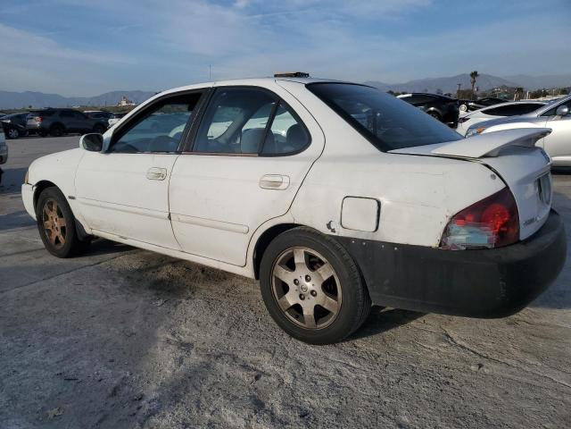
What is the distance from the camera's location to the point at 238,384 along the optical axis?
245cm

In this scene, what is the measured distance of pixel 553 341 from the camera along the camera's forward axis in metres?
2.79

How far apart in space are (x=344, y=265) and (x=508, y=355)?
1.08 meters

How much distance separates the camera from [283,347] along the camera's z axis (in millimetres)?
2824

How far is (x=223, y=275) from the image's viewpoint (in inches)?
159

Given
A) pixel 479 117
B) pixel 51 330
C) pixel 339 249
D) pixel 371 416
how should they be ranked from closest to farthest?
pixel 371 416 → pixel 339 249 → pixel 51 330 → pixel 479 117

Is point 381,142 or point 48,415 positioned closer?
point 48,415

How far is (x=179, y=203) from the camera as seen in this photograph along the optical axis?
10.9 ft

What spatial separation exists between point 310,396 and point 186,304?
143 cm

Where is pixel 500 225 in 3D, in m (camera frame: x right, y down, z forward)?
(1.04, 0.05, 2.26)

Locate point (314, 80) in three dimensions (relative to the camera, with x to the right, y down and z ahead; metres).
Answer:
(0.20, -0.93, 3.27)

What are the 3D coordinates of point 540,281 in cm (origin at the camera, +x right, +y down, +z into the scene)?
(129, 34, 238)

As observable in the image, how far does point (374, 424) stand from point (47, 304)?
8.44 ft

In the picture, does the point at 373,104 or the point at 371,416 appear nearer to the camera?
the point at 371,416

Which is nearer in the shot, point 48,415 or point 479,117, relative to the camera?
point 48,415

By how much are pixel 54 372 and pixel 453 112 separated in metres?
16.5

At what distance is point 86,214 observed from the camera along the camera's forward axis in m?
4.16

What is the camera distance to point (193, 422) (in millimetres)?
2168

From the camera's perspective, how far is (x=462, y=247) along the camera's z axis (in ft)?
7.44

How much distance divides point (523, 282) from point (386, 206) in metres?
0.75

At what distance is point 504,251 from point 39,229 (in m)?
4.26

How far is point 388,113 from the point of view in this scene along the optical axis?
10.5 feet

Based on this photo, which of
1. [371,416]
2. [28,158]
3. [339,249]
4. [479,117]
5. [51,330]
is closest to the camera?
[371,416]
